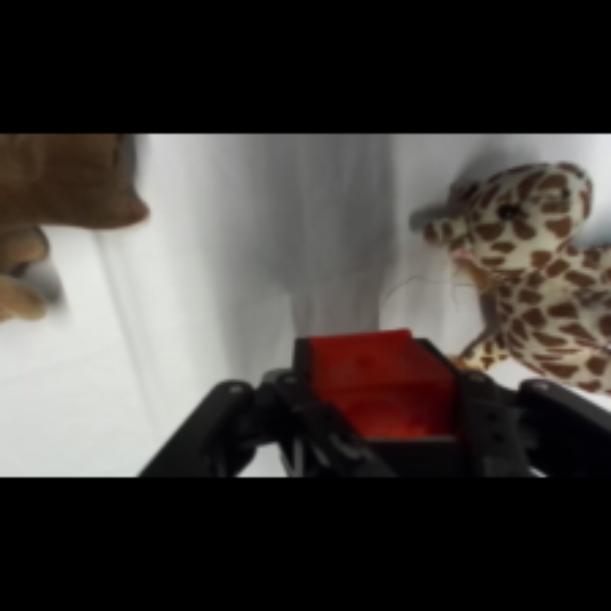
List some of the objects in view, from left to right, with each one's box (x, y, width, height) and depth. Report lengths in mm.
- brown plush toy: [0, 134, 147, 188], 164 mm
- giraffe plush toy: [426, 164, 185, 232], 162 mm

